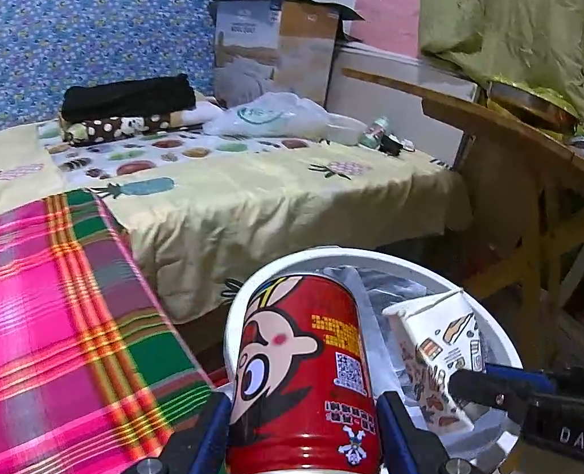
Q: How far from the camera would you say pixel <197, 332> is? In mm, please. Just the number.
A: 634
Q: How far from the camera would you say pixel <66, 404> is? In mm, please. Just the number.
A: 155
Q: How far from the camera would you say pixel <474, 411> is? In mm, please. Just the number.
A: 159
